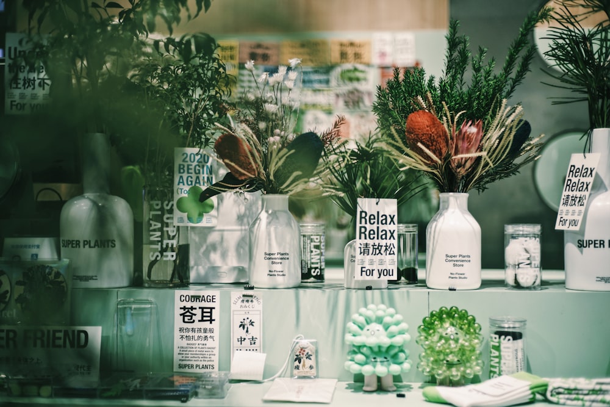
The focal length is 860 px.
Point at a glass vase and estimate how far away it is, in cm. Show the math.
Location: (163, 242)
Opposite edges: (154, 187), (169, 286)
Span in pixels = sqrt((169 - 154)^2 + (286 - 187)^2) = 100 px
True span ≈ 20.4 cm
Depth = focal length * true span / span in pixels = 860 * 20.4 / 100 = 175.4 cm
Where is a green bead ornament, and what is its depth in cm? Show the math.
Location: (377, 346)
Opposite edges: (375, 305), (382, 389)
Span in pixels = sqrt((382 - 375)^2 + (389 - 305)^2) = 84 px
True span ≈ 15.8 cm
Depth = focal length * true span / span in pixels = 860 * 15.8 / 84 = 161.8 cm
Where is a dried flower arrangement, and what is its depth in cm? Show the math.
Location: (462, 116)
Opposite edges: (400, 162), (548, 13)
Span in pixels = sqrt((548 - 400)^2 + (162 - 13)^2) = 210 px
True span ≈ 41.6 cm
Depth = focal length * true span / span in pixels = 860 * 41.6 / 210 = 170.4 cm
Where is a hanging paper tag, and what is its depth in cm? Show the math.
Location: (196, 331)
Opposite edges: (195, 371), (197, 290)
Span in pixels = sqrt((197 - 195)^2 + (371 - 290)^2) = 81 px
True span ≈ 16.1 cm
Depth = focal length * true span / span in pixels = 860 * 16.1 / 81 = 170.9 cm
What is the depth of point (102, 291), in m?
1.732
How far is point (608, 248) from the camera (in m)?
1.649
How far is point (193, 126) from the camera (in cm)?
178.0
